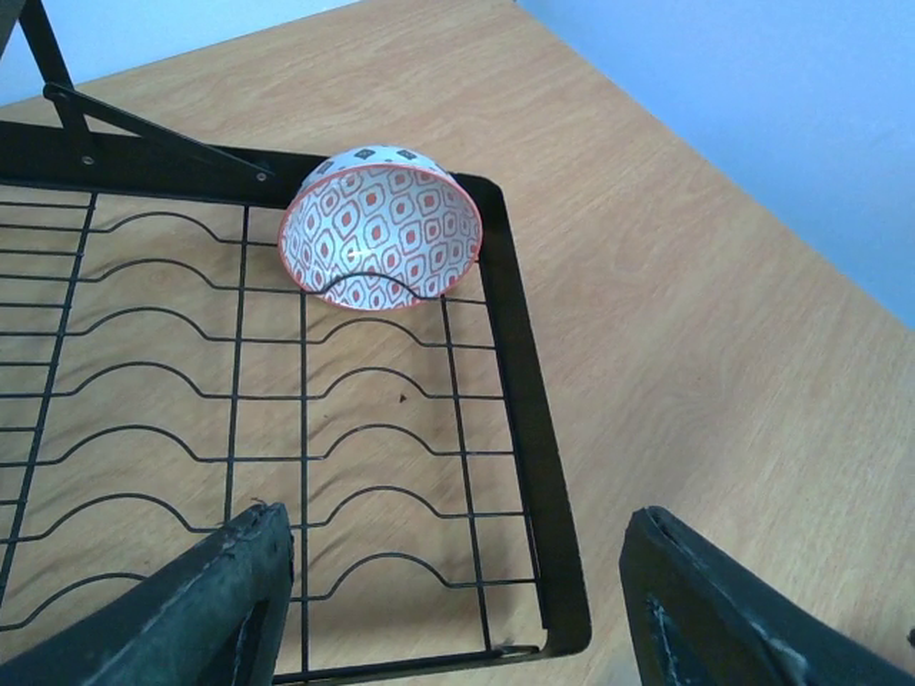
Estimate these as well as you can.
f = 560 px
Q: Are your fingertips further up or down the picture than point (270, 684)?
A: Up.
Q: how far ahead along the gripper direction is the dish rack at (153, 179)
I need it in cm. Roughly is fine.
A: ~28 cm.
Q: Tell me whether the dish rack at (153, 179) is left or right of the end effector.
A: Left.
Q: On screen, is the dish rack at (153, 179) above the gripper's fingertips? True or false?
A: True.
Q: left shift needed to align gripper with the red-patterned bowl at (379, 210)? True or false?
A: True.
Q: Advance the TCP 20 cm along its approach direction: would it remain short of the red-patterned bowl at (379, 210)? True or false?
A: True.
